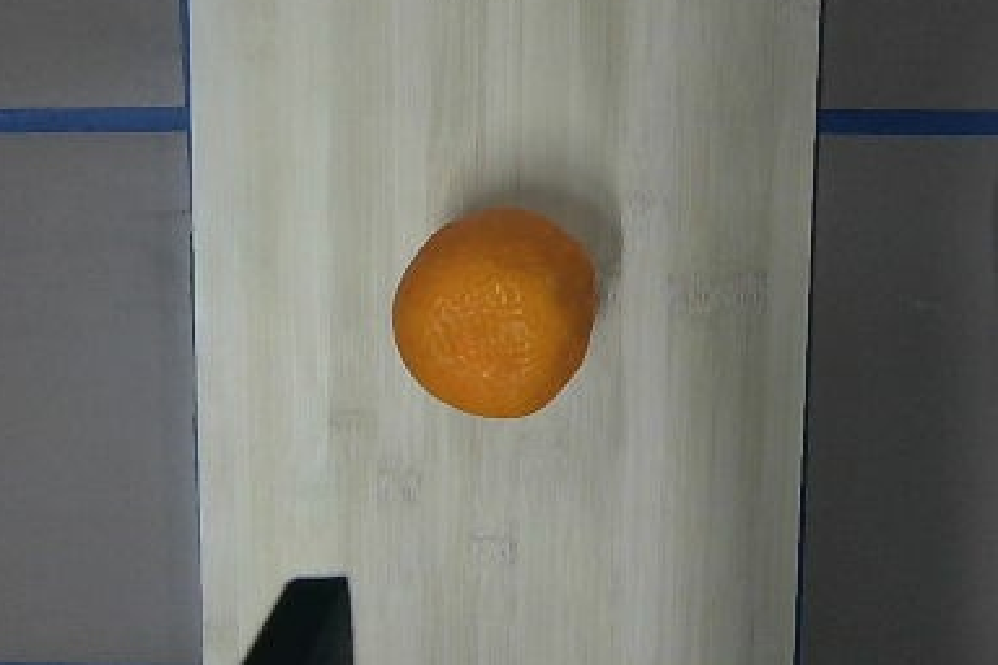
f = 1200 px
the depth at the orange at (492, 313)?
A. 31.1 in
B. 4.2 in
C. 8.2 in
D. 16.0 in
D
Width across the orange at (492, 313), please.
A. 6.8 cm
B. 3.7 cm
A
